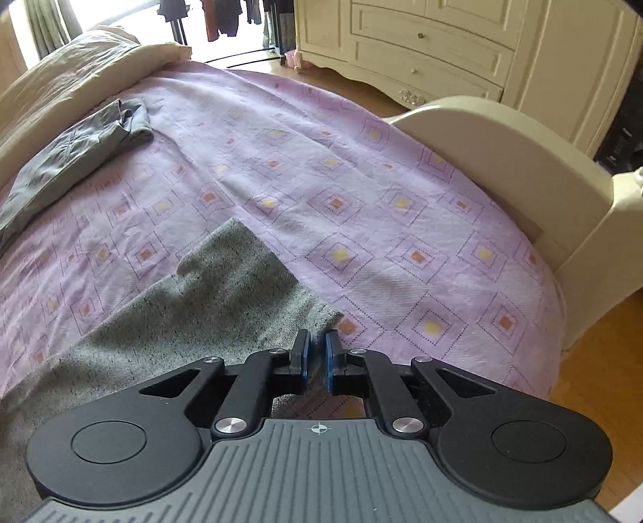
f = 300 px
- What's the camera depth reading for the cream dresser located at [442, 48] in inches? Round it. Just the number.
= 38
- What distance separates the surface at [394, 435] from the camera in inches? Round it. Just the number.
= 2
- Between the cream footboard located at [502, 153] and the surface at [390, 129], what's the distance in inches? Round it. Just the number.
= 5
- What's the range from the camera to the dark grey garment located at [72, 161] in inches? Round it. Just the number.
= 12
